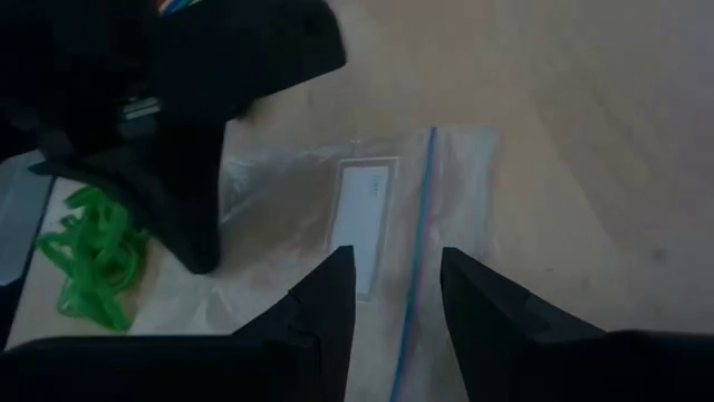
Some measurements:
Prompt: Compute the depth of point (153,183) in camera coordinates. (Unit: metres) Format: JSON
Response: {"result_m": 0.154}

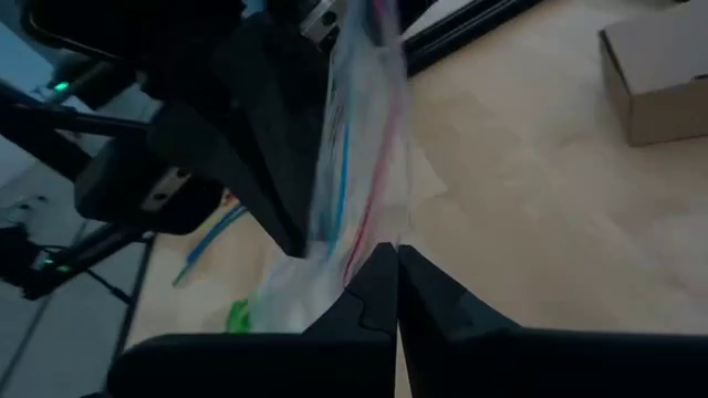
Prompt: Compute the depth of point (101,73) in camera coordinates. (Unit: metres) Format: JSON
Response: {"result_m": 0.715}

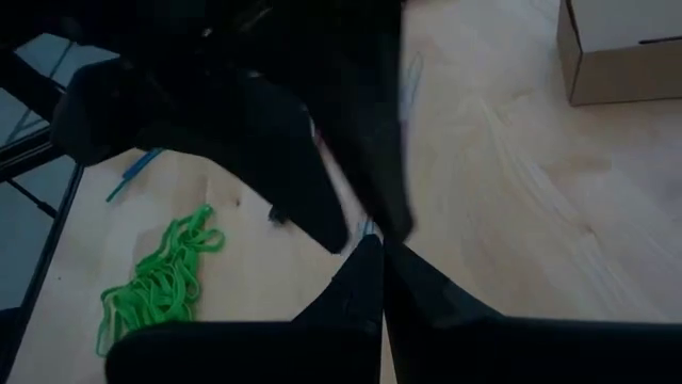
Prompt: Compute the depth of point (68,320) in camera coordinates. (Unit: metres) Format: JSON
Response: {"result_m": 0.333}

